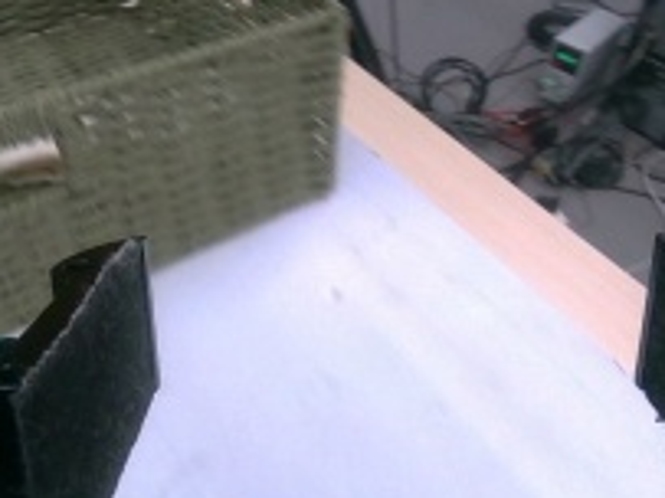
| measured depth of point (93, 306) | 8.3 centimeters |
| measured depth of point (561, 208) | 143.8 centimeters |
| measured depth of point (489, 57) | 183.9 centimeters |
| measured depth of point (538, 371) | 35.6 centimeters |
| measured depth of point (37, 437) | 6.9 centimeters |
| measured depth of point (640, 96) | 156.1 centimeters |
